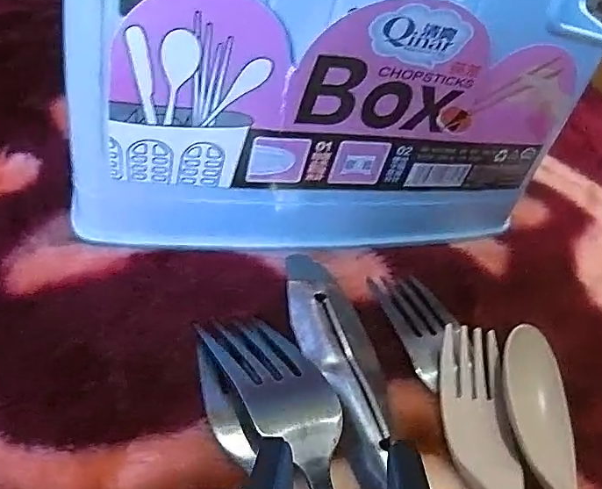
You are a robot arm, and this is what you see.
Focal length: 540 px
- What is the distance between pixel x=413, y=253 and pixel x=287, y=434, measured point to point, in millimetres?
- 99 millimetres
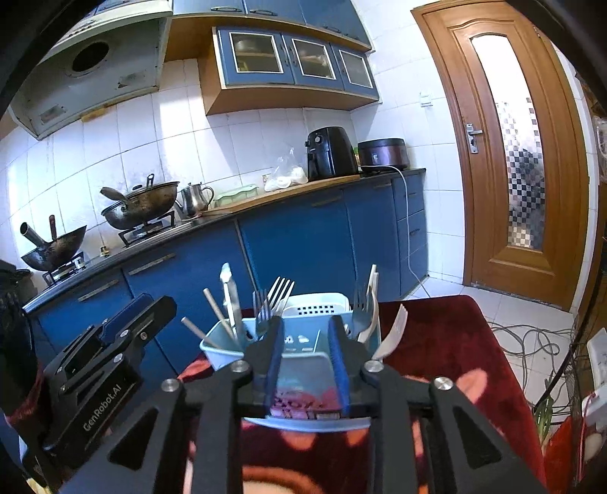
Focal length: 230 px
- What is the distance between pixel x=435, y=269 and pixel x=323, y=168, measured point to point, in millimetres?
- 1066 millimetres
